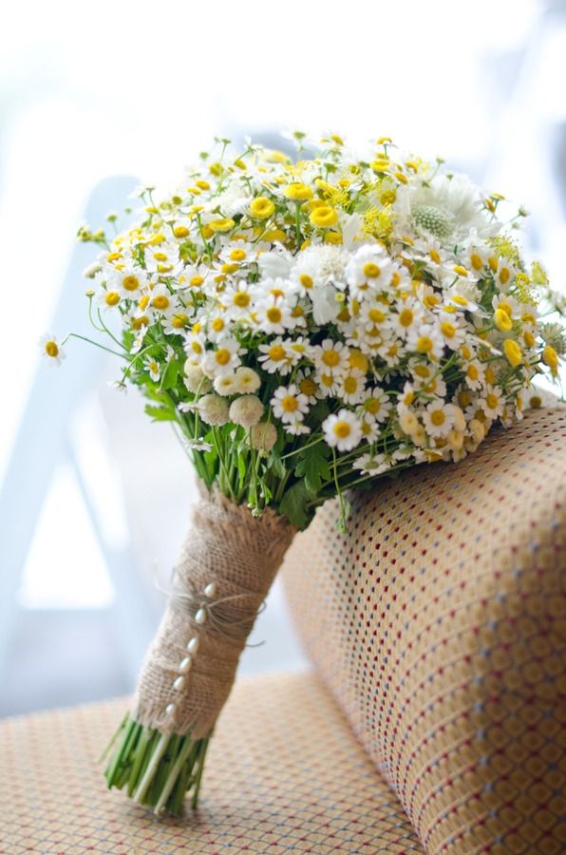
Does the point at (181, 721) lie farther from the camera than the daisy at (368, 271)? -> yes
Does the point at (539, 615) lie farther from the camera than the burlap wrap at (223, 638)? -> no
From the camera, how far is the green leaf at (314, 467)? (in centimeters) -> 69.0cm from the camera.
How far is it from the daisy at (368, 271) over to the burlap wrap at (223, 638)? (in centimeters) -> About 25.7cm, straight-line.
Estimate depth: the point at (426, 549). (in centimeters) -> Estimated at 67.8cm.
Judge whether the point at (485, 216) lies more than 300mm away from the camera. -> yes
